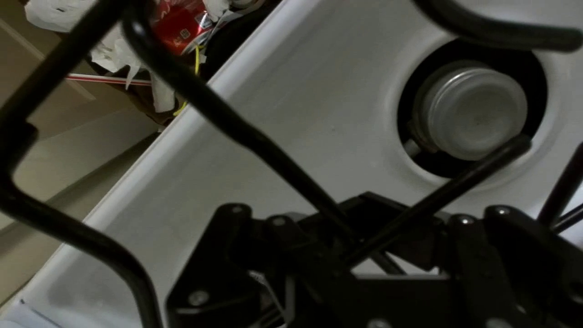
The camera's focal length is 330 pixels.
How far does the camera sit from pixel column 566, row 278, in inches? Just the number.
3.7

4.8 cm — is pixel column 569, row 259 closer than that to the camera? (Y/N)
N

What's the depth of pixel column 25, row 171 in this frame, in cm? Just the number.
50.1

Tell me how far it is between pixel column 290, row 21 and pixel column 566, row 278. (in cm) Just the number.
16.9

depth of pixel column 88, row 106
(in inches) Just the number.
35.6

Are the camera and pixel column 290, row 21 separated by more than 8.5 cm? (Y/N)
Y

